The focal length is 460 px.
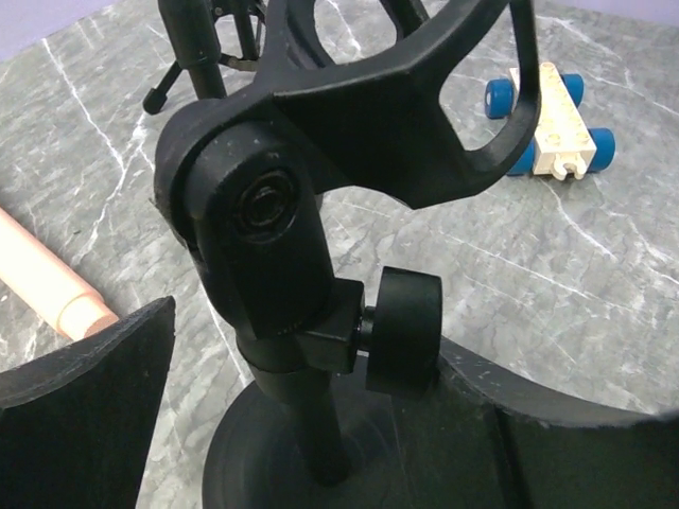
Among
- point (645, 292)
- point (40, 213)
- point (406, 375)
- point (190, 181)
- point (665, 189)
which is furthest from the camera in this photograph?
point (40, 213)

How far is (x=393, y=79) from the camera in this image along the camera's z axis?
0.079 meters

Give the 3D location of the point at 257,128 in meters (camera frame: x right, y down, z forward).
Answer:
(-0.014, -0.022, 0.078)

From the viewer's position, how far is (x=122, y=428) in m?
0.099

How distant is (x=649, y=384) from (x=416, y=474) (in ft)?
0.583

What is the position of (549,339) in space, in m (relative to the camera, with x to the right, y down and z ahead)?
(0.107, 0.044, 0.246)

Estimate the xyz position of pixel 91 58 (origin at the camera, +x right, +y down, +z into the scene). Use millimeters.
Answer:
(-272, -216, 477)

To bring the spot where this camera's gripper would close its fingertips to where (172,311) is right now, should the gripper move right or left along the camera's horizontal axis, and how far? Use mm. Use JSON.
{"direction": "left", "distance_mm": 33}

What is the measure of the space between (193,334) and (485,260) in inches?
6.95

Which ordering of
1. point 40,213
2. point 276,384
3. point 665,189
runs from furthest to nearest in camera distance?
point 40,213, point 665,189, point 276,384

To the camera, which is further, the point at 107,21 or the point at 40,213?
the point at 107,21

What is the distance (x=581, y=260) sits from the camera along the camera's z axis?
0.276 metres

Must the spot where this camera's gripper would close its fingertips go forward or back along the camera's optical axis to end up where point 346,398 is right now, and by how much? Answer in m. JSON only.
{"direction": "forward", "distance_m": 0.069}

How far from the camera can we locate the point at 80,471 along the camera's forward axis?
0.258ft

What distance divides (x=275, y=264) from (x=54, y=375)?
4.5 cm

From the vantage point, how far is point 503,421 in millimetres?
66

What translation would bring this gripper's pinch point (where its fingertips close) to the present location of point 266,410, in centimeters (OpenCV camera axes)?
(-1.4, 5.6, 6.7)

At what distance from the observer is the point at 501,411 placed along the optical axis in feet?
0.225

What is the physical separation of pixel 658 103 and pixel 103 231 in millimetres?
417

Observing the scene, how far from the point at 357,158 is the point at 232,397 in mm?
182

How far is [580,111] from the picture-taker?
0.360 meters

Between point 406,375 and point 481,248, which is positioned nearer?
point 406,375

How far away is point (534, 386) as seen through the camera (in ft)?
0.286

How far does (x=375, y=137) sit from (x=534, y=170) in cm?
25.3

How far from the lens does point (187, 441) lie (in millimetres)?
221

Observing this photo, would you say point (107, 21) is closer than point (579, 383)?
No

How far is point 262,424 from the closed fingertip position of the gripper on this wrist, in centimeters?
8.9
